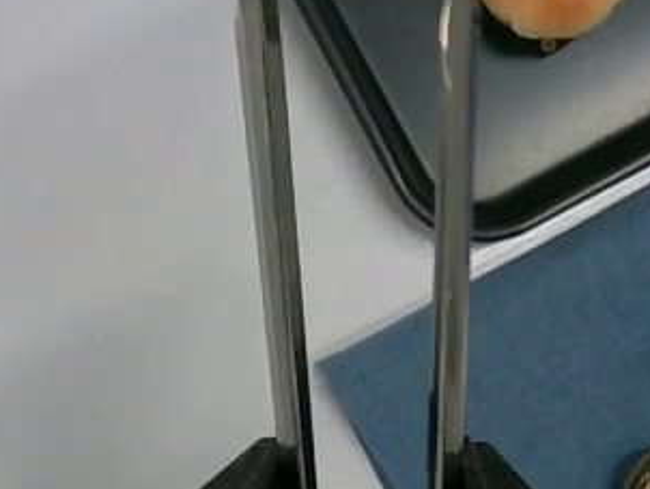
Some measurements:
Point (212, 298) sits 343 mm from the camera.
The Euclidean distance from point (558, 37) to point (595, 123) measures 40 mm.
From the lens, point (595, 123) is about 339 mm away.
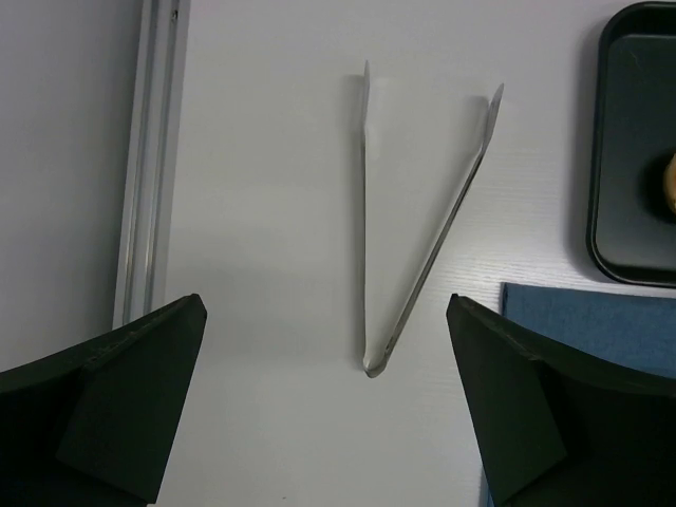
Point (131, 409) sits 99 mm from the camera.
The Euclidean distance from point (143, 344) to point (211, 262) measures 289 mm.
From the lens, point (143, 344) is about 105 mm away.
